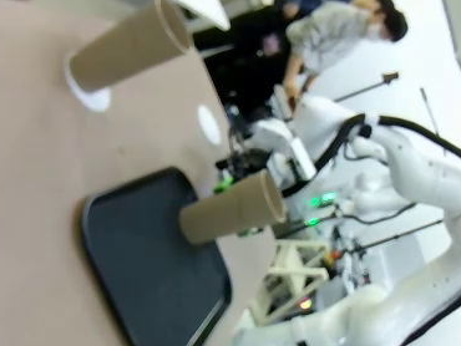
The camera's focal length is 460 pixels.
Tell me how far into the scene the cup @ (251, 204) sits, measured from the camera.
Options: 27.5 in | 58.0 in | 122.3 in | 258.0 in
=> 27.5 in
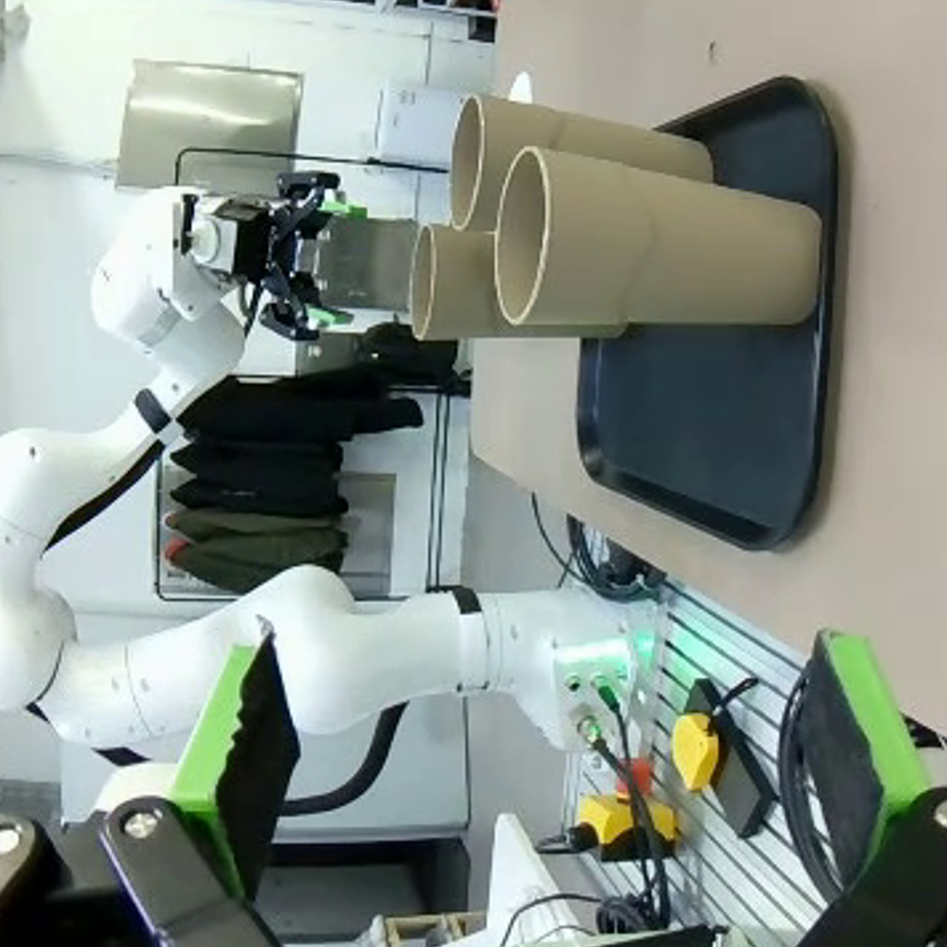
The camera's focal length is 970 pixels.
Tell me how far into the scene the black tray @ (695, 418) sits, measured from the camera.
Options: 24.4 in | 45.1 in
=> 24.4 in
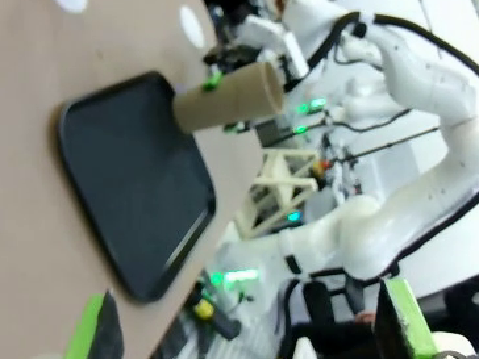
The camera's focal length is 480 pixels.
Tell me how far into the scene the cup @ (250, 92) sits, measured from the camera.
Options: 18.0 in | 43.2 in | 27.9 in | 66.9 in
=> 27.9 in
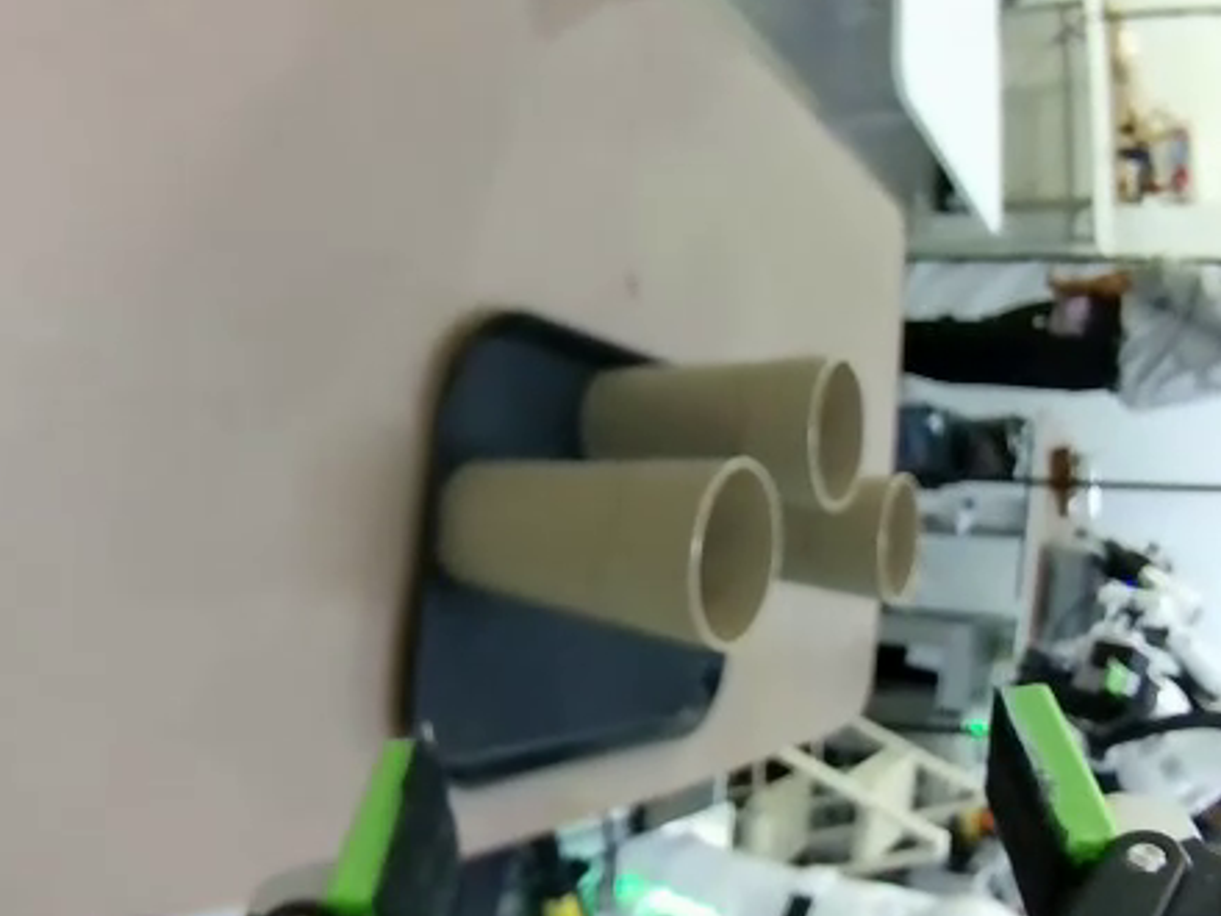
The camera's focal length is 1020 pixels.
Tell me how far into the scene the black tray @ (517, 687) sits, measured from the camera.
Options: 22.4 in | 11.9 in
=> 22.4 in
